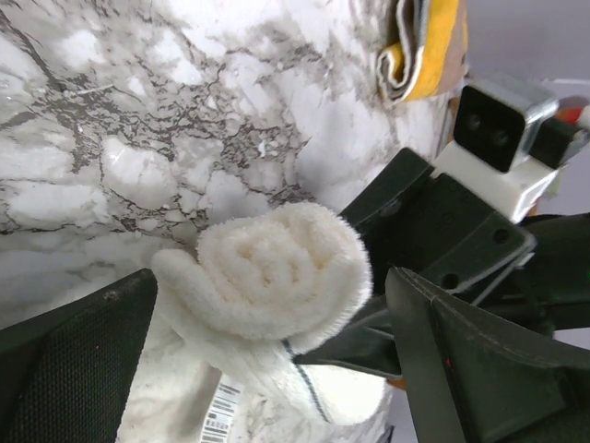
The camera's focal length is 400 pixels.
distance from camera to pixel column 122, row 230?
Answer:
Along the camera's viewing axis, pixel column 122, row 230 is 0.154 m out.
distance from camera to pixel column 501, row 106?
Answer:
Along the camera's viewing axis, pixel column 501, row 106 is 0.202 m out.
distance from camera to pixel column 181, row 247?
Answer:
Along the camera's viewing axis, pixel column 181, row 247 is 0.184 m out.
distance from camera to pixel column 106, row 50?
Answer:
Along the camera's viewing axis, pixel column 106, row 50 is 0.134 m out.
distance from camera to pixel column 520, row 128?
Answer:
Along the camera's viewing axis, pixel column 520, row 128 is 0.198 m out.
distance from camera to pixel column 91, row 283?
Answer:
Along the camera's viewing axis, pixel column 91, row 283 is 0.147 m out.
